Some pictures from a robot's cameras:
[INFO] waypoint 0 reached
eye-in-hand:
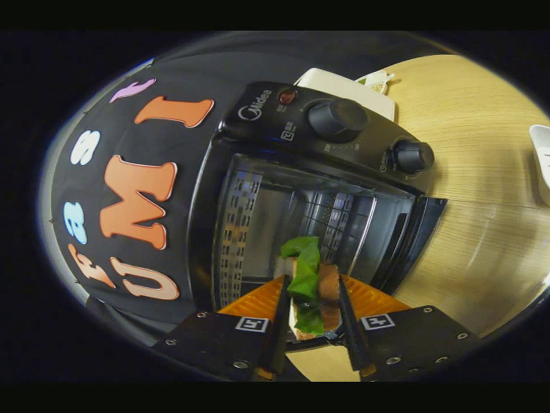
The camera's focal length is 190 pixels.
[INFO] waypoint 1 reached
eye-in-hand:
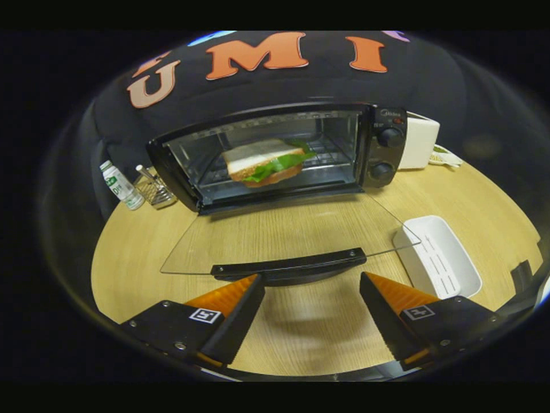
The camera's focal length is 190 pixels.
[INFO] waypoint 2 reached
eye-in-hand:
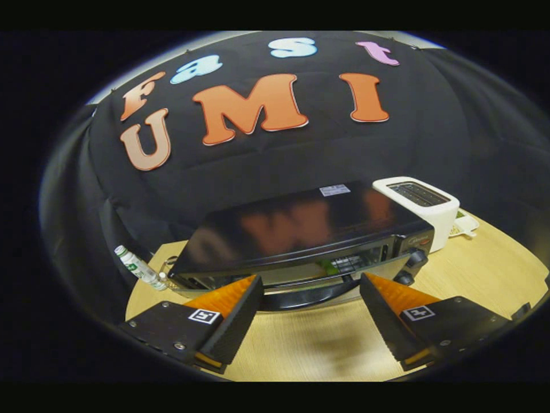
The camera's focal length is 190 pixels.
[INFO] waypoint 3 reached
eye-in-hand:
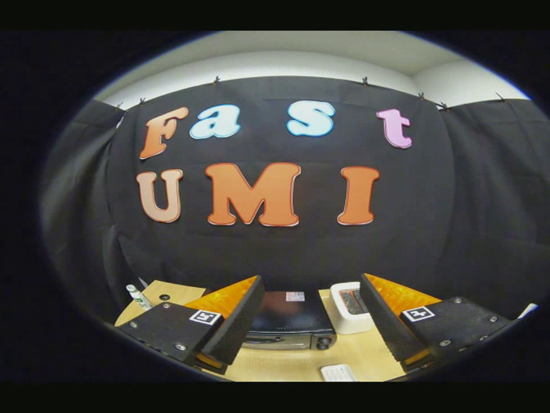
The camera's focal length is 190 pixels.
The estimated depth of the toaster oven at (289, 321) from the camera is 38 cm.
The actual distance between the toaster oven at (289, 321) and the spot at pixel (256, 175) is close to 57 cm.
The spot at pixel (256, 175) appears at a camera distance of 70 cm.
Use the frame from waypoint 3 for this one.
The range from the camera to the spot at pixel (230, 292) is 12 cm.
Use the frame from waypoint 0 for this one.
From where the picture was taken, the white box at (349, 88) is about 17 cm away.
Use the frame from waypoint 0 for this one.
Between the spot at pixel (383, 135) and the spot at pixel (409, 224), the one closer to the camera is the spot at pixel (383, 135).
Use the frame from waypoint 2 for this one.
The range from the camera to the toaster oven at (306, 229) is 24 cm.
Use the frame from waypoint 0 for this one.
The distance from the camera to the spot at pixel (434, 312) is 5 cm.
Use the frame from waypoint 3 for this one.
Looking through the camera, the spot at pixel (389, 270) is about 70 cm away.
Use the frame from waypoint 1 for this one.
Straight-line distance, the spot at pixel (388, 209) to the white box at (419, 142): 19 cm.
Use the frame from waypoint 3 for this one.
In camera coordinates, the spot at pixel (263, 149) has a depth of 69 cm.
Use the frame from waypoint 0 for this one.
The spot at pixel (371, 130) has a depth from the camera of 10 cm.
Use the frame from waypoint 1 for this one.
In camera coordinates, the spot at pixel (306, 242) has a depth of 26 cm.
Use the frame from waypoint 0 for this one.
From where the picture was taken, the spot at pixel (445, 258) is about 11 cm away.
